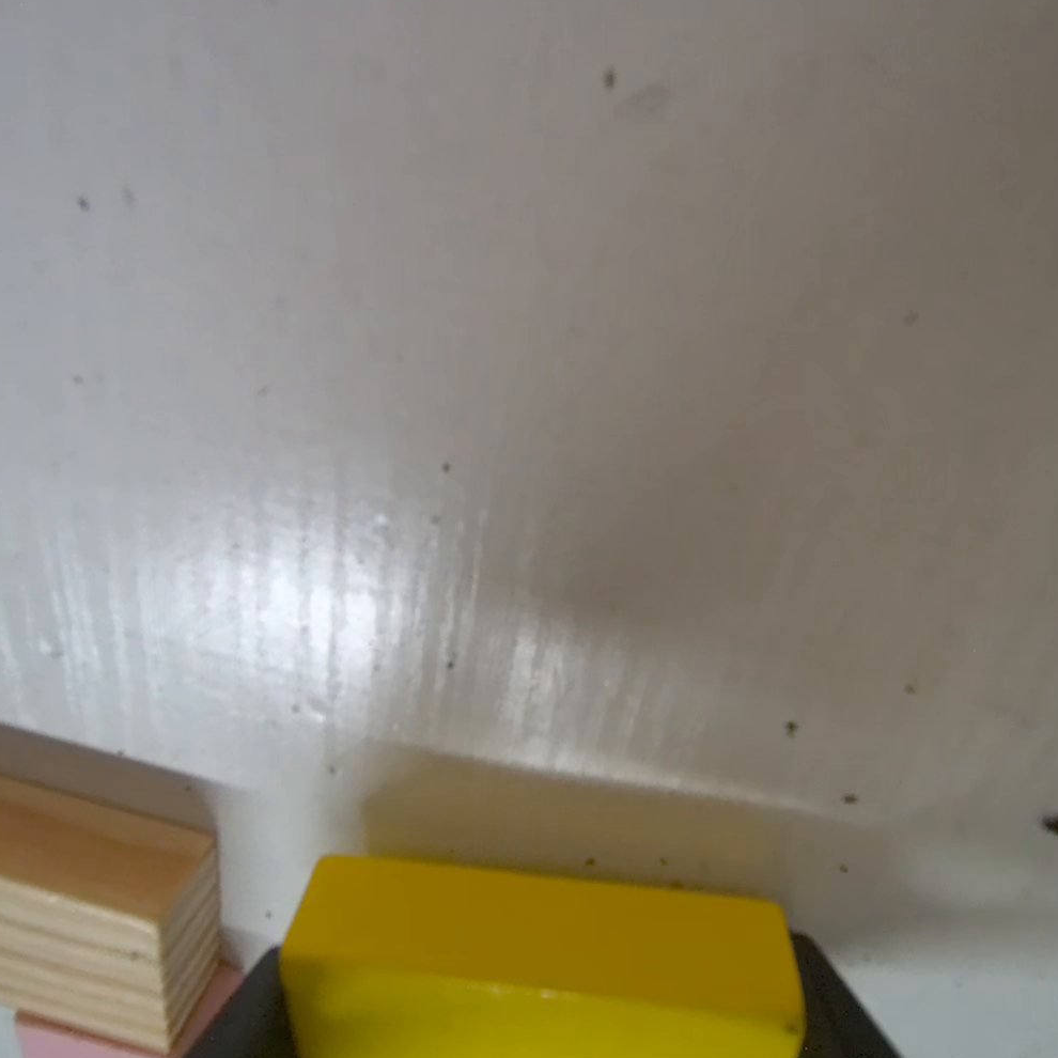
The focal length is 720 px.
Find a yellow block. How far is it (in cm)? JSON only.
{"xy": [502, 1004], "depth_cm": 8.0}
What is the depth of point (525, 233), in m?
0.066
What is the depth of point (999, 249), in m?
0.062
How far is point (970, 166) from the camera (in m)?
0.060
